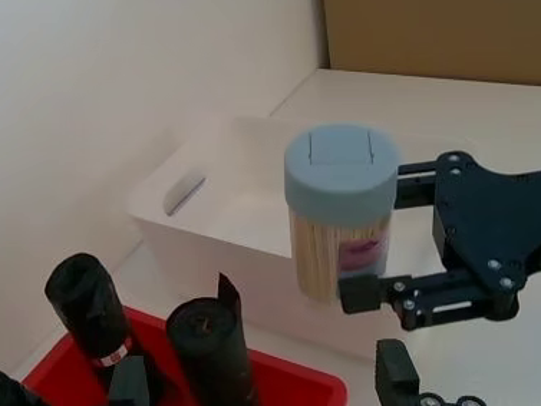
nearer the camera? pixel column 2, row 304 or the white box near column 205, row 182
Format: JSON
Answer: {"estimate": "pixel column 2, row 304"}
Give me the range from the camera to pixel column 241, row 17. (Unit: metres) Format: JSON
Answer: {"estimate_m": 0.758}
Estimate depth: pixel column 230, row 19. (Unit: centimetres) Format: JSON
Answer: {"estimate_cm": 73.6}
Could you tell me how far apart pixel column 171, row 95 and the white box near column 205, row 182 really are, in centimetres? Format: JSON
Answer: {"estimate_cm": 11.7}
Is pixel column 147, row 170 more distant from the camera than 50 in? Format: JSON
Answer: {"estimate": false}
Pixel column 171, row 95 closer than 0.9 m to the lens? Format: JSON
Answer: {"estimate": true}
